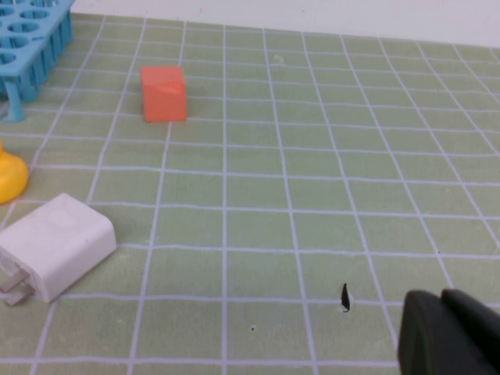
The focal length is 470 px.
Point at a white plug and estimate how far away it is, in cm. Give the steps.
Pixel: (55, 245)
Edges: (28, 214), (72, 284)
Size in the image = sqrt((72 - 28)^2 + (284 - 214)^2) = 83 px
True size: about 5.0 cm
Depth = focal length * true size / size in the image = 470 * 5.0 / 83 = 28.3 cm
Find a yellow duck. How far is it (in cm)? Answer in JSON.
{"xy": [14, 173], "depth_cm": 32.4}
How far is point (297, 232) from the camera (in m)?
0.331
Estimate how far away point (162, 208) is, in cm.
33.7
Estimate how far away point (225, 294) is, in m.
0.286
